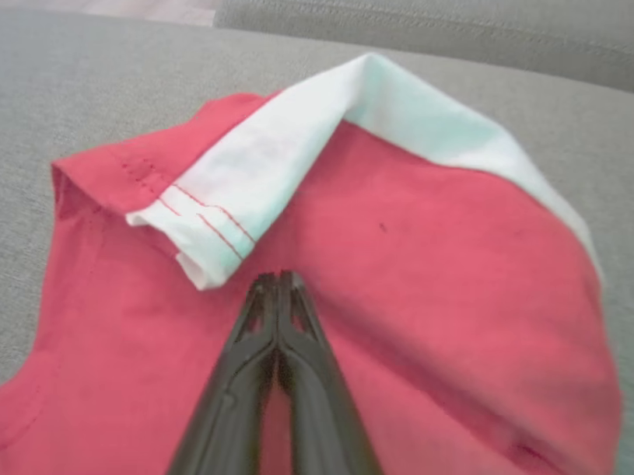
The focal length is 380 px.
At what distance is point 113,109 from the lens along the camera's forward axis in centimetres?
19.9

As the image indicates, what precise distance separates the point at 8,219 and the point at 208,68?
14.2 cm

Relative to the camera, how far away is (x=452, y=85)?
0.236m

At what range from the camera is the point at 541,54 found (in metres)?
0.373

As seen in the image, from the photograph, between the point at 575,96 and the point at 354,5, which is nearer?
the point at 575,96

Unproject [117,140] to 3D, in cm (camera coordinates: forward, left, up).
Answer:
(18.2, 9.9, 4.8)

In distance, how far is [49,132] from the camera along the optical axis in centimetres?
18.5

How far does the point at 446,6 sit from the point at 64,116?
35.1 centimetres

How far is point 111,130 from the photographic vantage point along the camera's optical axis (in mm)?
187

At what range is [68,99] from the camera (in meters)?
0.205

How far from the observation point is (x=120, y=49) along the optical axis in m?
0.247

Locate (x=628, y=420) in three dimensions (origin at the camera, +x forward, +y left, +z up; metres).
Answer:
(0.123, -0.095, -0.056)

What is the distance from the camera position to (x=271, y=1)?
15.96 inches

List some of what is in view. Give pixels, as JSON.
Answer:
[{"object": "folded red garment", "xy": [434, 276]}]

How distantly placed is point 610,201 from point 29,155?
10.60 inches

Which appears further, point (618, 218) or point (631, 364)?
point (618, 218)

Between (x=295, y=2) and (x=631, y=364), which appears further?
(x=295, y=2)

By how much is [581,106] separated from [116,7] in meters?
1.311
